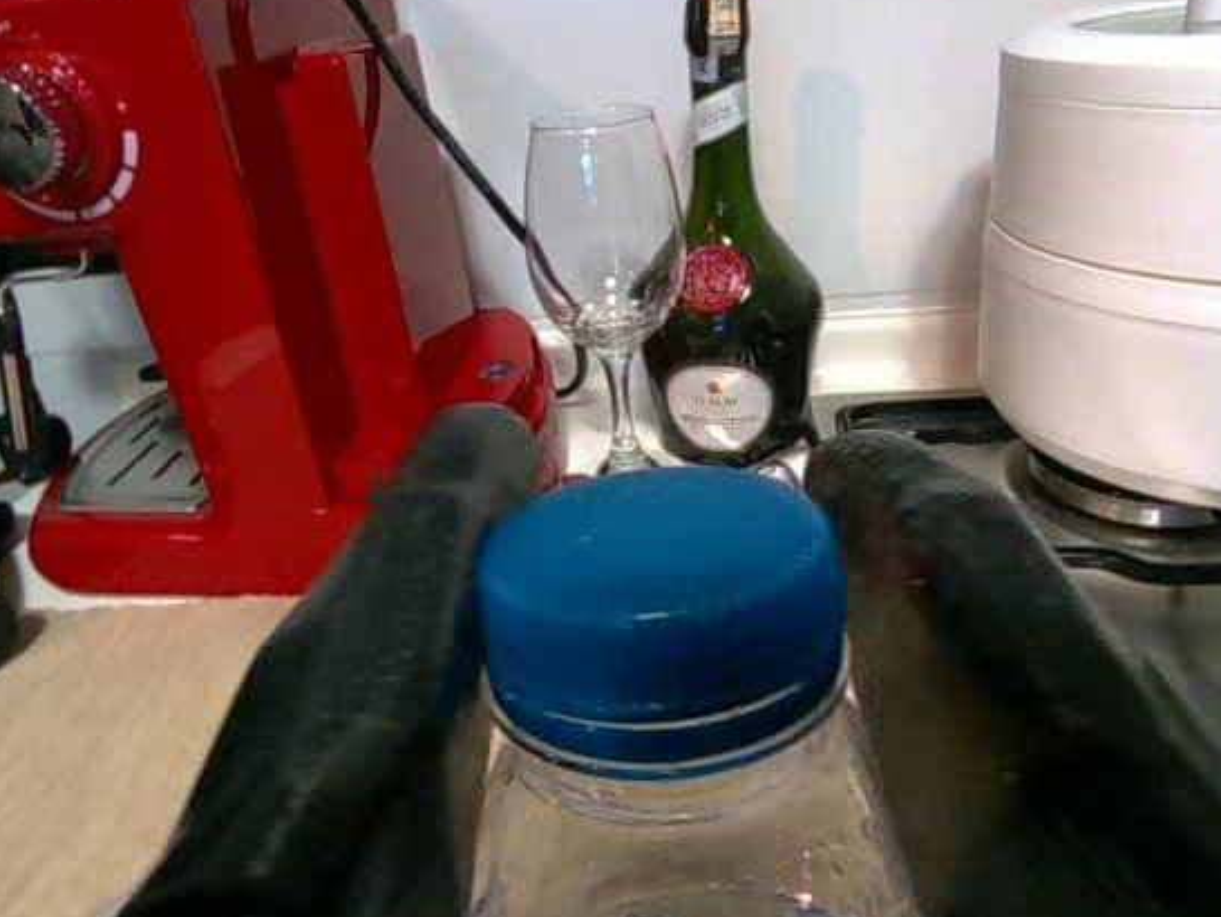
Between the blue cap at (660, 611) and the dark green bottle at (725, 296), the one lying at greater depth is the dark green bottle.
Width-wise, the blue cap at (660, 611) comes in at 1.1 in.
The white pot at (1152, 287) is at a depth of 12.3 in.
